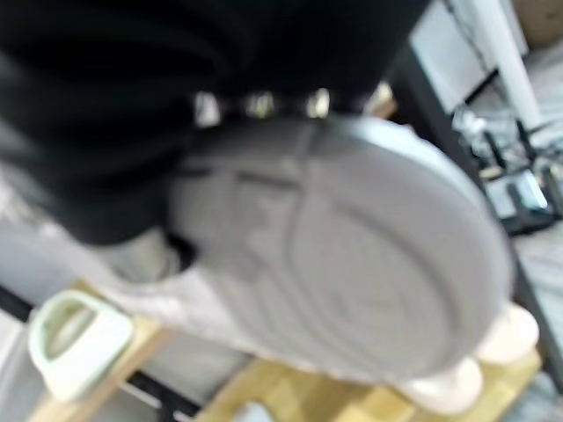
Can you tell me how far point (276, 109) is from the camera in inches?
3.14

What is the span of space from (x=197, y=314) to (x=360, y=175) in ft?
0.246

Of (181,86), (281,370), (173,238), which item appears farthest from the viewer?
(281,370)

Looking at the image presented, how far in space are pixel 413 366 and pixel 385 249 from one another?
0.162ft

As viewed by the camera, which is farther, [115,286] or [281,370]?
[281,370]

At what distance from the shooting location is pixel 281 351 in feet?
0.334

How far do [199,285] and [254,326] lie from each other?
2.4cm

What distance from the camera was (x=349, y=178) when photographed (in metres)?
0.066

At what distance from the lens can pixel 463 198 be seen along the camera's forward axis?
0.067m

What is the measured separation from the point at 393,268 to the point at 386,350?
0.034 meters

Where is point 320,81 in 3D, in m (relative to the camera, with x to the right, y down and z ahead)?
(0.014, -0.037, 0.073)

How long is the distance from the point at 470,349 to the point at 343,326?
38 mm

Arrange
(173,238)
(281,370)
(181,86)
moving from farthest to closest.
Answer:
(281,370)
(173,238)
(181,86)

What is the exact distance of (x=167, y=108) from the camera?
0.187ft

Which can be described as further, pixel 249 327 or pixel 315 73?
pixel 249 327

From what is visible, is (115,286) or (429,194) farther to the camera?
(115,286)

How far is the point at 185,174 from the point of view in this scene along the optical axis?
0.073 m

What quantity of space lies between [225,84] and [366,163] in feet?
0.135

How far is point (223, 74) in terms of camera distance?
0.060 meters

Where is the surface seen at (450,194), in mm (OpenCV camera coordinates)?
(43, -7, 66)

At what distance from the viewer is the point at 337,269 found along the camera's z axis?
0.078m

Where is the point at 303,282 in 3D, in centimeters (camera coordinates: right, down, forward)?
(1.1, 1.7, 8.2)

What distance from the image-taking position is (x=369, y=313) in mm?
83
